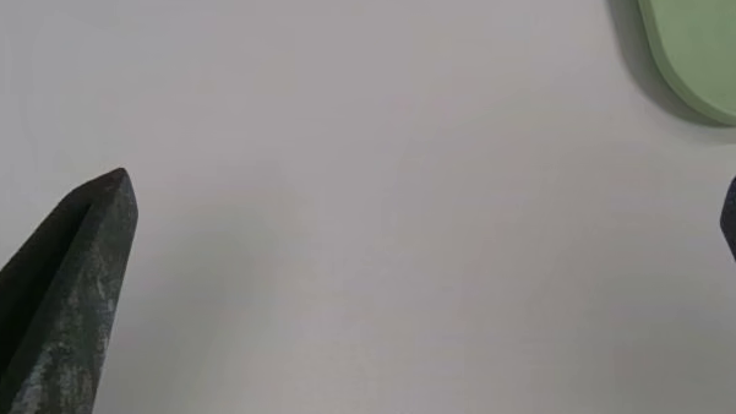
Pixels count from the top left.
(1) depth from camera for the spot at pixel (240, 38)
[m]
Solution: About 0.269 metres from the camera.
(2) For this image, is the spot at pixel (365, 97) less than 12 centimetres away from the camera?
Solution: no
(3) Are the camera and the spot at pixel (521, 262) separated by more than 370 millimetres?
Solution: no
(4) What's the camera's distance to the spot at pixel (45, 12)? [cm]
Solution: That's 26.2 centimetres.
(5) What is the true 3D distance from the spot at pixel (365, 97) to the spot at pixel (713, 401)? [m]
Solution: Best guess: 0.154 metres.
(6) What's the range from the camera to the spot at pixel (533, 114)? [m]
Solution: About 0.277 metres.
